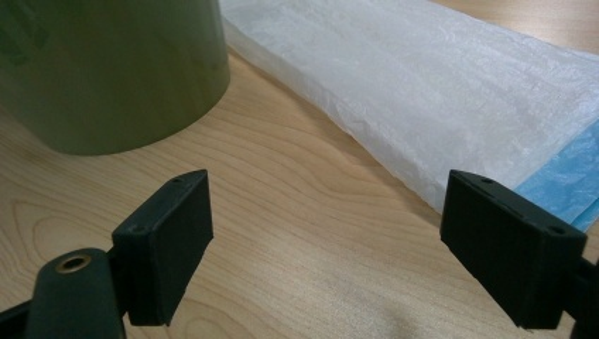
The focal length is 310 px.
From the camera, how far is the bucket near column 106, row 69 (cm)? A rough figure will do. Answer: That's 17cm.
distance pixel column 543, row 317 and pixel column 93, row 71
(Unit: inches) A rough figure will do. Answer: About 8in, straight-line.
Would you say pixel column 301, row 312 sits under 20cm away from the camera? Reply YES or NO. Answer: YES
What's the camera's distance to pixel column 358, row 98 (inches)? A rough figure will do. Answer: I'd say 9in.
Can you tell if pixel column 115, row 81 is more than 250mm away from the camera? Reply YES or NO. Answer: NO
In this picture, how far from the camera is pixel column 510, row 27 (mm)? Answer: It's 292mm away.
